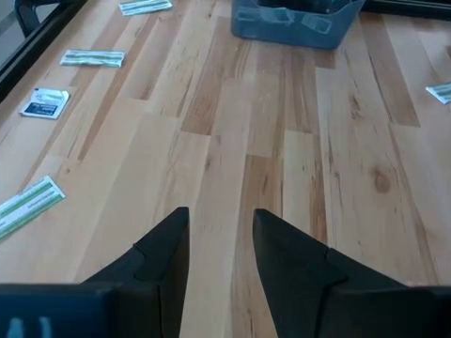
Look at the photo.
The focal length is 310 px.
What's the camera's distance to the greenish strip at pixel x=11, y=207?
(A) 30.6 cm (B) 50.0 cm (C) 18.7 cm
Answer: A
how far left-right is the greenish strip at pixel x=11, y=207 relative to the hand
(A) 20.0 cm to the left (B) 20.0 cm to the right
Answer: A
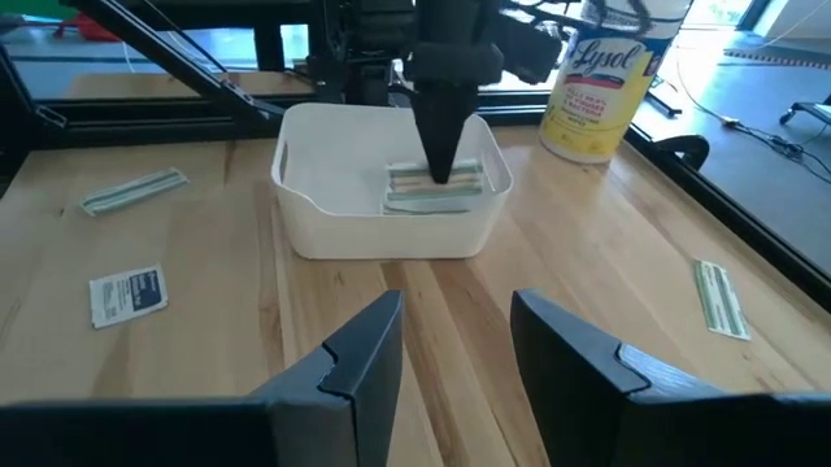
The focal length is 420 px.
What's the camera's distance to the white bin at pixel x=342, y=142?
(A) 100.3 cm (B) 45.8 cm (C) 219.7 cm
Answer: B
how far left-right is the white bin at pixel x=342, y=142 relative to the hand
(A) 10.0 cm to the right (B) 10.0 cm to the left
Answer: B
